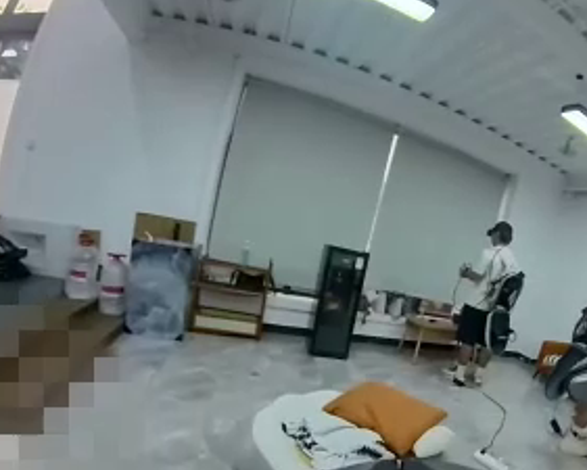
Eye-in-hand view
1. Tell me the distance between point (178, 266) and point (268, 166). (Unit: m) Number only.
1.42
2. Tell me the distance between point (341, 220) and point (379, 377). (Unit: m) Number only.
1.79
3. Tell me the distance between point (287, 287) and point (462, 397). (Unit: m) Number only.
2.19
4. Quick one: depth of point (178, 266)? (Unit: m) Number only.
2.71
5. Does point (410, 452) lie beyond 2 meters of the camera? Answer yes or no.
No
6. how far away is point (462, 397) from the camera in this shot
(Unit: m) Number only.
2.22
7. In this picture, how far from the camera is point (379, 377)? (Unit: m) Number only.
2.53
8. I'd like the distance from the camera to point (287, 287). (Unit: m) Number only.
3.57
